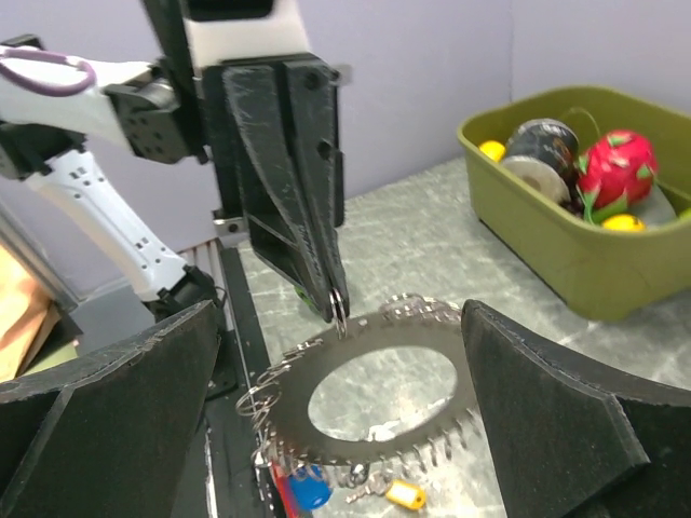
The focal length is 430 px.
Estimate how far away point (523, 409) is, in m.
0.097
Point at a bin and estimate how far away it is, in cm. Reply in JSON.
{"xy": [608, 274], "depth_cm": 48.9}
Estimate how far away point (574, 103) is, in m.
0.735
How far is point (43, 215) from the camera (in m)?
0.735
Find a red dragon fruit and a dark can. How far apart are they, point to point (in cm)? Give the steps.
Red dragon fruit: pixel (618, 169), depth ≈ 55.2 cm
Dark can: pixel (543, 146), depth ≈ 59.4 cm
Difference across the image ≈ 9.0 cm
Depth difference = 59.4 - 55.2 = 4.2 cm
Distance = sqrt(difference across the image^2 + depth difference^2) = sqrt(9.0^2 + 4.2^2) = 9.9 cm
